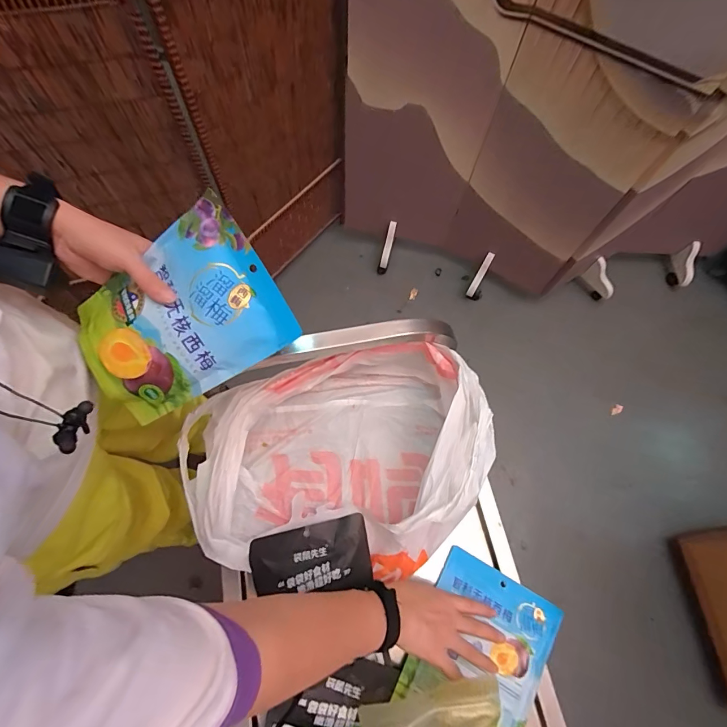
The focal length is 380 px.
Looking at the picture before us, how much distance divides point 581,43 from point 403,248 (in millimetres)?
914

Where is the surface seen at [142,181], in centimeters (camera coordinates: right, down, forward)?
(-55.0, -45.3, 93.8)

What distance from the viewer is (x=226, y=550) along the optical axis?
49.1 cm

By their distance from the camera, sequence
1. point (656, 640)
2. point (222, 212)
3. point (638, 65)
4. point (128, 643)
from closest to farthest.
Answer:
point (128, 643) → point (222, 212) → point (638, 65) → point (656, 640)

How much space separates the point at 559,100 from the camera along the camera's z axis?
0.95 m

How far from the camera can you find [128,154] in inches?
34.29

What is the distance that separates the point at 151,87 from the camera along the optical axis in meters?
0.75

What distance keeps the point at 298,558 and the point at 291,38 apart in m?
1.18

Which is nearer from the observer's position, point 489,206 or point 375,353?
point 375,353

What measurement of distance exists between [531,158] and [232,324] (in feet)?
3.69

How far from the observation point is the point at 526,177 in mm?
1169

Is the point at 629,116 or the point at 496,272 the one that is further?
the point at 496,272

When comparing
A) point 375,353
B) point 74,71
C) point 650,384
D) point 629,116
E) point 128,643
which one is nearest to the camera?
point 128,643

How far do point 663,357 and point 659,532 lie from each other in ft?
2.26

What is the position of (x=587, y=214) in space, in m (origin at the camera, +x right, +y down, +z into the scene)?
(0.686, -0.457, 1.154)

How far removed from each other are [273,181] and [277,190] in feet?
0.10

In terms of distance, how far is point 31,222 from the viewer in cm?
34.2

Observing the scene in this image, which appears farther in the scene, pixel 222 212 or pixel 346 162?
pixel 346 162

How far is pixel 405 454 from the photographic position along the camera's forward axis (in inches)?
23.32

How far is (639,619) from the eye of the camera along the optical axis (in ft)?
3.98

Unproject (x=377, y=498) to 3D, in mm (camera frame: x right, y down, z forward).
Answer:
(21, 202, 564)

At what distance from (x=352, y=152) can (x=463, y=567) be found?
53.78 inches

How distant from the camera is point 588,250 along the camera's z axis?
125.6 centimetres
